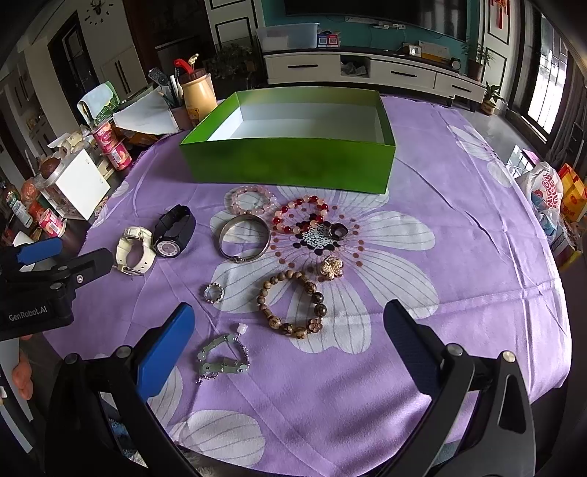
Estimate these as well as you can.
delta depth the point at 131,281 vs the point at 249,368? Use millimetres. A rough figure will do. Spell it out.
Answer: sixty-one millimetres
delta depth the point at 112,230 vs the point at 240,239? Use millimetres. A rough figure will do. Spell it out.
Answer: thirty-eight millimetres
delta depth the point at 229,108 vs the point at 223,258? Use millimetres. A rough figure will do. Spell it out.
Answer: one hundred twenty-nine millimetres
